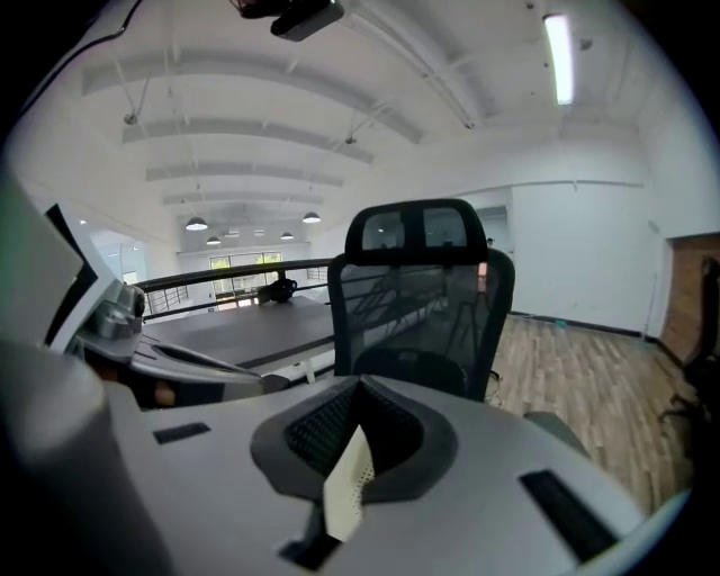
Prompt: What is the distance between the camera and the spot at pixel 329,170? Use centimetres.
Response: 407.4cm

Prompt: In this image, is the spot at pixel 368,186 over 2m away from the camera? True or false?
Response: true

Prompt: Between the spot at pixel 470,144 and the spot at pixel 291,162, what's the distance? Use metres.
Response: 3.960m

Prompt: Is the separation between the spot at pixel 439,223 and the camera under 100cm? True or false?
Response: true

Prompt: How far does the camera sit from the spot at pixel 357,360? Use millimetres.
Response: 477mm

